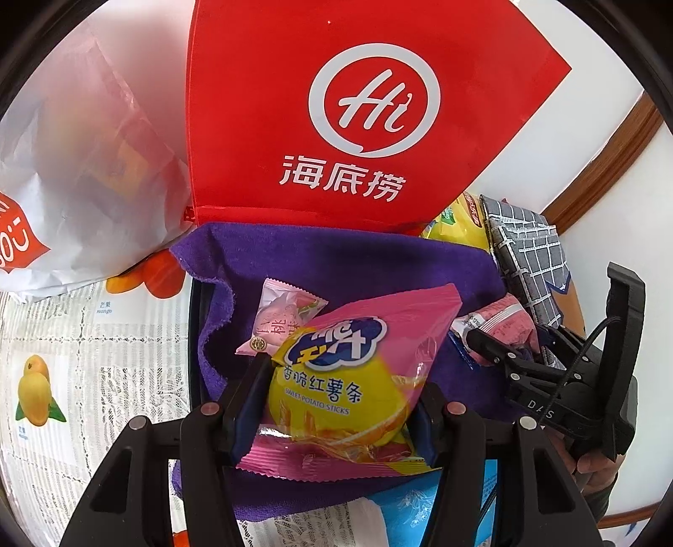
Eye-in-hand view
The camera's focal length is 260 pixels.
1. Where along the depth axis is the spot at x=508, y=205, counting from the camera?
32.8 centimetres.
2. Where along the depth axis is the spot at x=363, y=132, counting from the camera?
14.3 centimetres.
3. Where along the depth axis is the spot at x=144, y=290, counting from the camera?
17.7 centimetres.
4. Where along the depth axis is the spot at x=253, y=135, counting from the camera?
13.3 centimetres.
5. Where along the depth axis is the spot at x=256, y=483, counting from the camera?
12.4 centimetres.
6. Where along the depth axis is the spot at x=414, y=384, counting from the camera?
7.9 centimetres.
